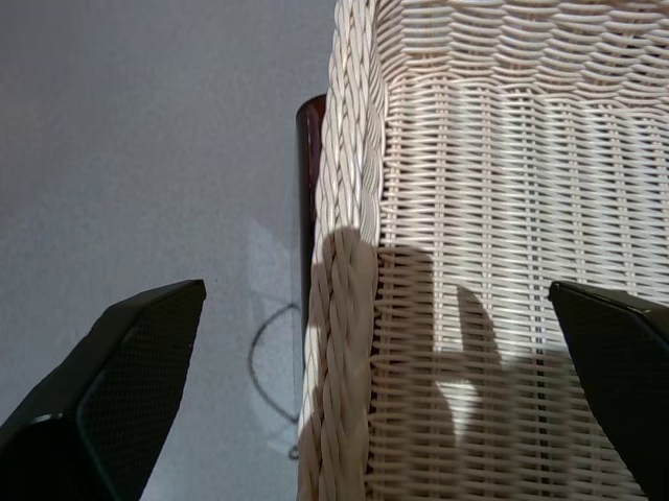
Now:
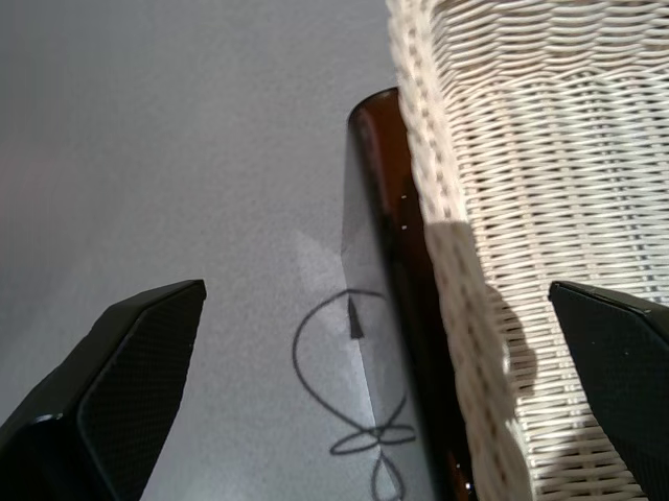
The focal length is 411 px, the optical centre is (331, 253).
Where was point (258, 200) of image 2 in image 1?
[218, 181]
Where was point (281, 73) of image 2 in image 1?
[265, 59]
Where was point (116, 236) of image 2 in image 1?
[64, 192]
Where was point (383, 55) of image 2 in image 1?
hidden
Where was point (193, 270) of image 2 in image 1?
[139, 241]
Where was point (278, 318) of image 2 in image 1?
[217, 303]
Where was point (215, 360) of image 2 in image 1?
hidden
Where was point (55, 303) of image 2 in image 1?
out of view
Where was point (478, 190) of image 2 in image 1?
[404, 181]
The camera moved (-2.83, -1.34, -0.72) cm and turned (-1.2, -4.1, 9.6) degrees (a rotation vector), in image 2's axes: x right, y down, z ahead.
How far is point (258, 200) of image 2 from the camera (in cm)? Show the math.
Same point in image 1: (218, 181)
Lens distortion: small
With the camera's turn undone = (218, 181) rotated by (1.2, 4.1, -9.6) degrees = (238, 191)
Disparity in x = 238 - 258 = -20 px
Pixels from centre = 238 - 331 = -93 px
Depth = (focal length * move right - pixels from centre * move ahead) / disparity = (411 * (-2.83) - (-93) * (-0.72)) / (-20) = (-1163.13 - 66.96) / (-20) = -1230.09 / (-20) = 61.5 cm
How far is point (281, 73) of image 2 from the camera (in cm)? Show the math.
Same point in image 1: (265, 59)
Lens distortion: small
With the camera's turn undone = (265, 59) rotated by (1.2, 4.1, -9.6) degrees = (262, 62)
Disparity in x = 262 - 281 = -19 px
Pixels from centre = 262 - 331 = -69 px
Depth = (focal length * move right - pixels from centre * move ahead) / disparity = (411 * (-2.83) - (-69) * (-0.72)) / (-19) = (-1163.13 - 49.68) / (-19) = -1212.81 / (-19) = 63.8 cm
